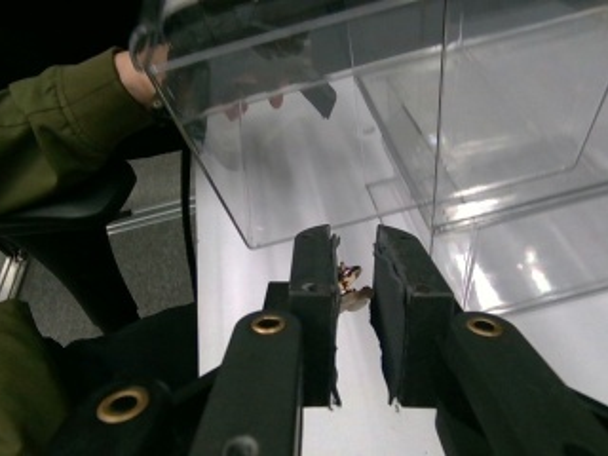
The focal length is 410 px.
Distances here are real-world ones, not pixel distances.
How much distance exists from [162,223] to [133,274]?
20.1 centimetres

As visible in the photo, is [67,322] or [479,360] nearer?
[479,360]

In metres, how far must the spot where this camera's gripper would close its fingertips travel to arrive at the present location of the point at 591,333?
0.23

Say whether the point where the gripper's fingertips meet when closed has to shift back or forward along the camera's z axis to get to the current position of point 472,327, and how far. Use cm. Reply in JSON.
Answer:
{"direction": "back", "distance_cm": 4.3}

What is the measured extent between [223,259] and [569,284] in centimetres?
26.4

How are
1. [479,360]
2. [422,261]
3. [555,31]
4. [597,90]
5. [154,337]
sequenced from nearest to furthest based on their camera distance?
[479,360], [422,261], [555,31], [597,90], [154,337]

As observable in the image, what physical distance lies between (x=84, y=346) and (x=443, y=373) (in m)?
0.45

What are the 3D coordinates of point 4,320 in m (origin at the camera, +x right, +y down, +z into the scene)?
(-0.252, 0.078, 0.350)

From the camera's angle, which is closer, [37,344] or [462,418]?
[462,418]

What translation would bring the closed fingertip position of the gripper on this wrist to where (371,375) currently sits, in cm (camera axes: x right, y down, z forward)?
(3.3, 9.0, 15.6)

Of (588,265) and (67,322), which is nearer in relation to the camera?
(588,265)

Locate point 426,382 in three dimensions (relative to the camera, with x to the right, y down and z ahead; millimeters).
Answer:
(22, 28, 74)

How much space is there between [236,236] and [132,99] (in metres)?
0.15

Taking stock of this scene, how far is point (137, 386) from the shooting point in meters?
0.06

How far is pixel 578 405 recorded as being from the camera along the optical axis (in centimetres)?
5.1

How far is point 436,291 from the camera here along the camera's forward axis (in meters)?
0.07

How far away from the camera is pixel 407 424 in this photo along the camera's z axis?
0.806 ft

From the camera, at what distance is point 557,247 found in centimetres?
29.4

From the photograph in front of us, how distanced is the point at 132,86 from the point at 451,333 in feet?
1.17

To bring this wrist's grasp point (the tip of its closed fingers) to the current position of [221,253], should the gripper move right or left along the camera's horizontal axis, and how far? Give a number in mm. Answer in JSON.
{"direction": "left", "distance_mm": 82}

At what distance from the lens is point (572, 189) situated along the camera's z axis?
0.636ft

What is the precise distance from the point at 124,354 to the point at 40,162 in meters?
0.20

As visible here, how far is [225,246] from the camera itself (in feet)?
1.20

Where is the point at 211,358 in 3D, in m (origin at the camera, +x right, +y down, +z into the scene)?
(-0.066, 0.094, 0.298)

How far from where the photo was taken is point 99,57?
0.36 metres

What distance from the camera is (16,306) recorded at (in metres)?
0.37

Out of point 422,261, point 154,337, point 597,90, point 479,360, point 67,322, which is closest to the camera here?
point 479,360
